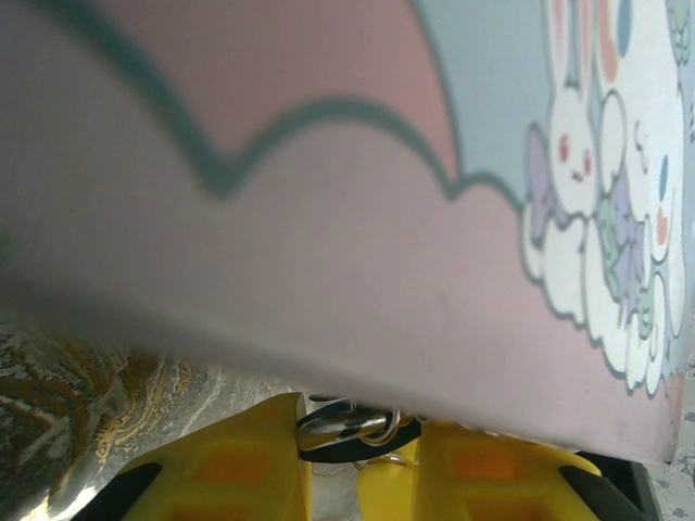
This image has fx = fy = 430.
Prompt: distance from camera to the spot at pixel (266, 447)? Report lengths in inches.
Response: around 2.7 inches

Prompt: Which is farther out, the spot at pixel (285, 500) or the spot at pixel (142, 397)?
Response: the spot at pixel (142, 397)

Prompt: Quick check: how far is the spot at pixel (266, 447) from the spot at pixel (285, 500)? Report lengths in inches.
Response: around 0.6 inches

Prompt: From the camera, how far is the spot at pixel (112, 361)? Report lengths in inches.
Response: around 3.5 inches

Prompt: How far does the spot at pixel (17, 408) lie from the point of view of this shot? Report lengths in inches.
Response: around 3.0 inches

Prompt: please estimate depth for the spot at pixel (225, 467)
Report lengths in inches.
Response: around 2.8 inches

